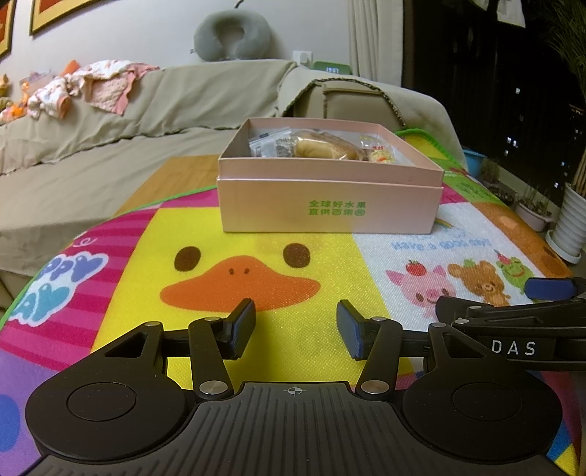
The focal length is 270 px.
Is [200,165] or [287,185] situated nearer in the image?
[287,185]

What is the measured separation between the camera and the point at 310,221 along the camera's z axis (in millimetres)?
233

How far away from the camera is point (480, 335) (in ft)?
0.31

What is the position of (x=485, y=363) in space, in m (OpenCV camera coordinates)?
(0.058, 0.037, 0.062)

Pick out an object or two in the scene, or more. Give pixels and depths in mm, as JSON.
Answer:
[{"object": "pink box", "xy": [330, 209], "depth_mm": 227}, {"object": "cartoon mat", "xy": [293, 330], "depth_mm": 157}]

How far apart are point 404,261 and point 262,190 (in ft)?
0.42

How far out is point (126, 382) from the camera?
5.5 cm

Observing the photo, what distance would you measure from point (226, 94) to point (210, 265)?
0.91 m

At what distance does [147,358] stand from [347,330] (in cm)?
8.5

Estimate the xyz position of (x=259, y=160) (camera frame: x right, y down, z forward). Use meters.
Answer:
(-0.027, -0.063, 0.203)

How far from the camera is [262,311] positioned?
0.555 feet

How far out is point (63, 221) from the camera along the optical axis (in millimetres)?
447

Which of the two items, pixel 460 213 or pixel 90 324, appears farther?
pixel 460 213

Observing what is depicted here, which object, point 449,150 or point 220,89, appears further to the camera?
point 220,89

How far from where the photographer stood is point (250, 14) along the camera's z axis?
2.787ft

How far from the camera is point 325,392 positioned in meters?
0.06

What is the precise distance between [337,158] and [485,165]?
7.812ft

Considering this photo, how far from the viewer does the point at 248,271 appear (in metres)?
0.20
